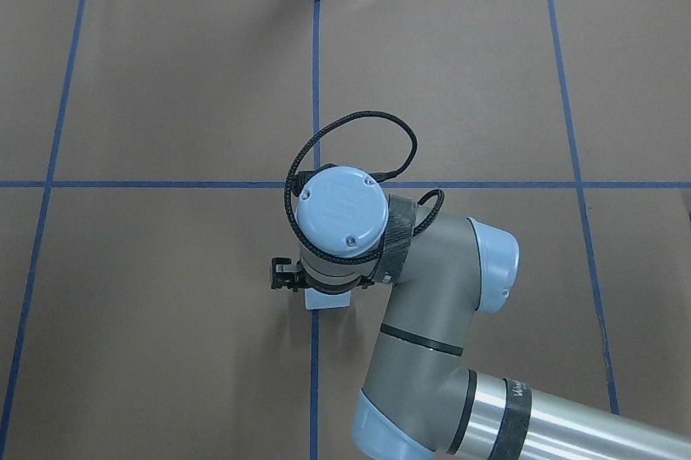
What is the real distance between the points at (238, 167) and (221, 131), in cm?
7.0
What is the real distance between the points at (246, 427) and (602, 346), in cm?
49.3
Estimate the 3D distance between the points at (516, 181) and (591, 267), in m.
0.17
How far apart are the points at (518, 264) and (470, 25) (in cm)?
66.6
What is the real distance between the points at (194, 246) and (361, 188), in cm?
44.7
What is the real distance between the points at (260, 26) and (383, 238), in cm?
66.4
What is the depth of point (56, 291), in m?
0.83
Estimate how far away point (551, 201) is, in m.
0.90
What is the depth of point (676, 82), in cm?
97.8
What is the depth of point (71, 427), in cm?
76.8
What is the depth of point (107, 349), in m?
0.81
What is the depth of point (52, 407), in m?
0.78
